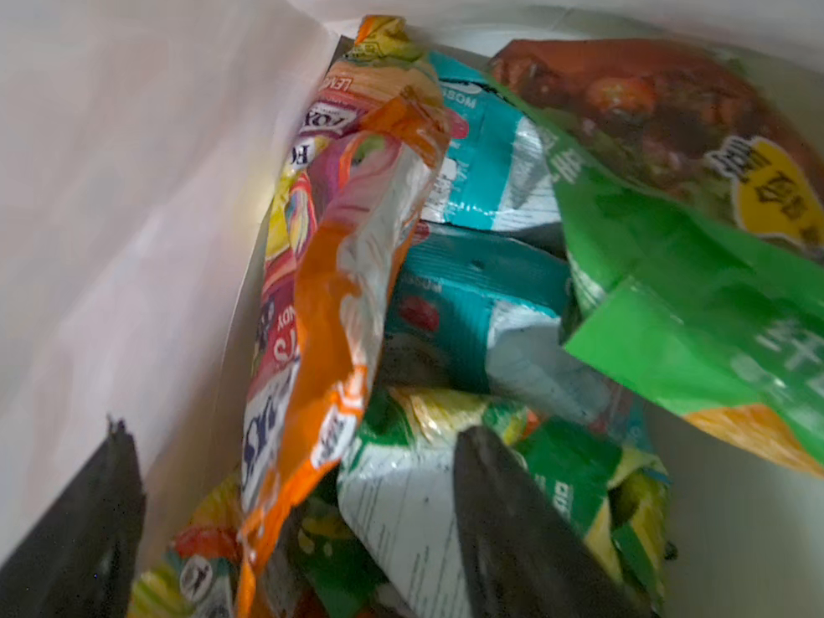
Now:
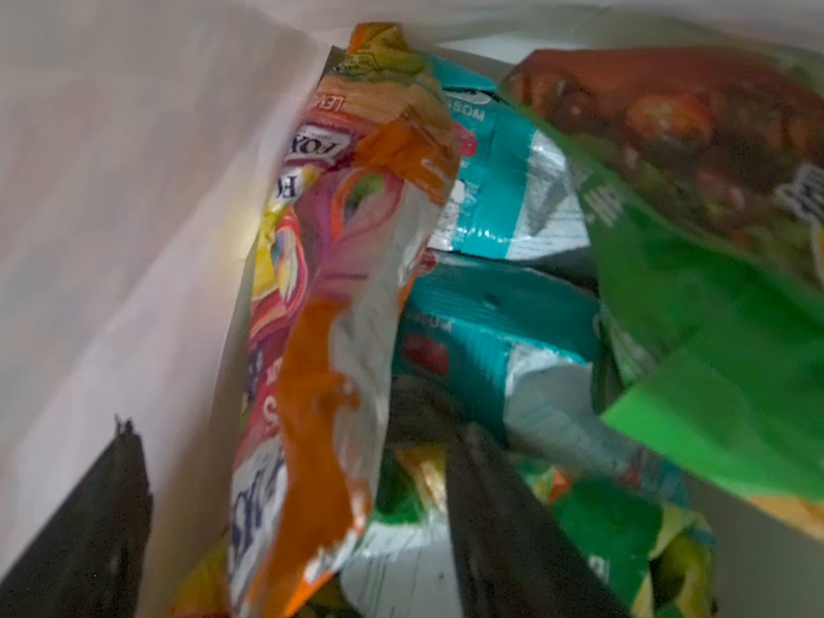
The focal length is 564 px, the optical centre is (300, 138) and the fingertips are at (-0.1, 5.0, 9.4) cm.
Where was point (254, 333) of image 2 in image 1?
[266, 288]
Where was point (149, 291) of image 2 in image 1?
[179, 230]
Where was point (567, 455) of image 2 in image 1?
[541, 402]
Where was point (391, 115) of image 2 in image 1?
[392, 94]
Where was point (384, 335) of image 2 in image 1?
[381, 265]
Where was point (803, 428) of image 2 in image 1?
[716, 335]
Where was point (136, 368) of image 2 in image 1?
[166, 296]
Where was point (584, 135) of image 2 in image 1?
[551, 108]
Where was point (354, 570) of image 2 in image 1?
[350, 492]
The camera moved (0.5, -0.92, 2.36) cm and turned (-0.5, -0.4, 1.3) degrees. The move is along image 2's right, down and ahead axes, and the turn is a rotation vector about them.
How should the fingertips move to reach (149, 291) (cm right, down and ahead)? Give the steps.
Match in image 1: (179, 230)
Lens distortion: small
With the camera's turn undone = (179, 230) rotated by (0.5, 0.4, -1.3) degrees = (185, 227)
Disparity in y = 227 - 291 = -64 px
Pixels from centre = 227 - 138 = 89 px
Depth = (focal length * move down - pixels from centre * move ahead) / disparity = (564 * (-0.92) - 89 * 2.36) / (-64) = (-518.88 - 210.04) / (-64) = -728.92 / (-64) = 11.4 cm
Right of the camera ~ -3.1 cm
Down from the camera ~ 2.9 cm
From the fingertips = (right, down, depth) - fingertips = (-3.1, 2.9, 11.4) - (-0.1, 5.0, 9.4) = (-3.0, -2.1, 2.0) cm
Between the fingers? no
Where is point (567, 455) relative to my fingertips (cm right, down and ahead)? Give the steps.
Match in image 1: (541, 402)
Lens distortion: small
With the camera's turn undone = (541, 402) rotated by (0.5, 0.4, -1.3) degrees = (551, 391)
Disparity in y = 391 - 455 = -64 px
Pixels from centre = 391 - 138 = 253 px
Depth = (focal length * move down - pixels from centre * move ahead) / disparity = (564 * (-0.92) - 253 * 2.36) / (-64) = (-518.88 - 597.08) / (-64) = -1115.96 / (-64) = 17.4 cm
Right of the camera ~ 8.3 cm
Down from the camera ~ 9.1 cm
From the fingertips = (right, down, depth) - fingertips = (8.3, 9.1, 17.4) - (-0.1, 5.0, 9.4) = (8.4, 4.1, 8.0) cm
Between the fingers? no
